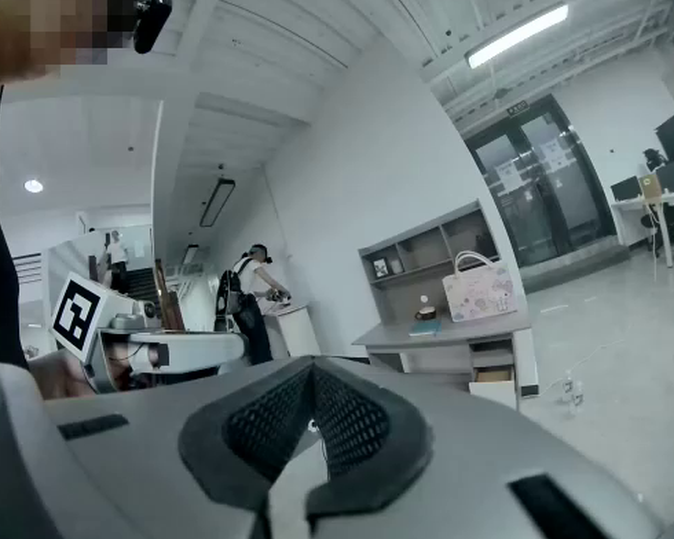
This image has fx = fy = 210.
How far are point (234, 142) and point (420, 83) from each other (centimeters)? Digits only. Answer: 193
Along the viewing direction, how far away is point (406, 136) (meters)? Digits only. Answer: 1.26
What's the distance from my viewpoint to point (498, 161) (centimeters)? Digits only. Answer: 261
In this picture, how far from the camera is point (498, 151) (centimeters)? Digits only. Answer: 256
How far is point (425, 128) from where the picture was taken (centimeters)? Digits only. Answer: 116
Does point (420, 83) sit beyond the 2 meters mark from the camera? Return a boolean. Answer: false
